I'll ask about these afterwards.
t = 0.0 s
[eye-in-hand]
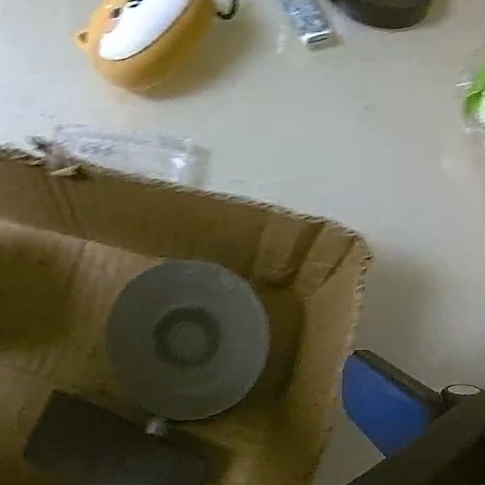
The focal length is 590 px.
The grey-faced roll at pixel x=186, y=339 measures 0.058 m across.
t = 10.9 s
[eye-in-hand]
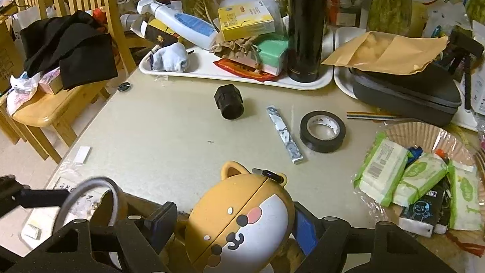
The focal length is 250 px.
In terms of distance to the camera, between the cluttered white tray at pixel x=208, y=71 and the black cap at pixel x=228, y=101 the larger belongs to the cluttered white tray.
